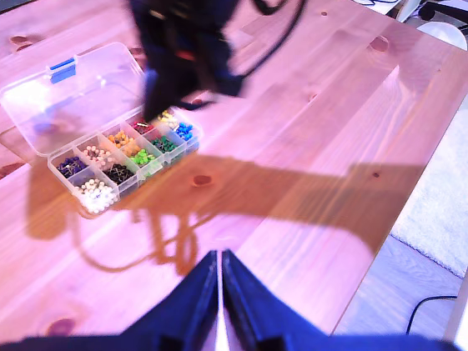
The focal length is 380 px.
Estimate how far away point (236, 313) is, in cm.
9.5
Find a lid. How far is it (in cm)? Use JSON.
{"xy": [62, 103], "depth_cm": 37.3}
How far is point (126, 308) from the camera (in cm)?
25.7
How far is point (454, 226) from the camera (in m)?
1.263
